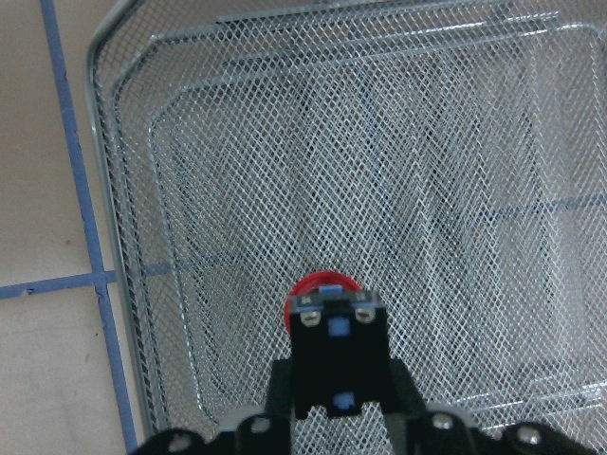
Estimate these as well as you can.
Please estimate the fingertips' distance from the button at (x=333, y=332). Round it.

~4 centimetres

